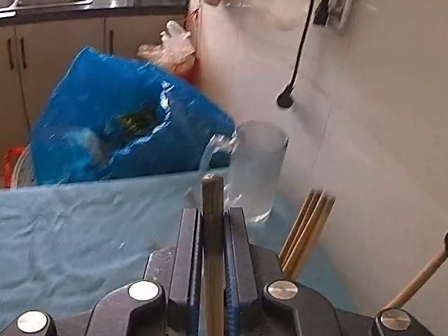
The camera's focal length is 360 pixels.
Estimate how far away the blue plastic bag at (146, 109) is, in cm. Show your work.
True span ≈ 40.0 cm
Edge pixels: (39, 119), (212, 103)
Span in the image = √((212 − 39)² + (119 − 103)²) = 174 px
Distance from the camera = focal length × true span ÷ span in the image = 360 × 40.0 ÷ 174 = 82.8 cm
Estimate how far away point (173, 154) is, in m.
0.707
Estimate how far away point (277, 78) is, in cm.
83.2
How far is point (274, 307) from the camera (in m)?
0.075
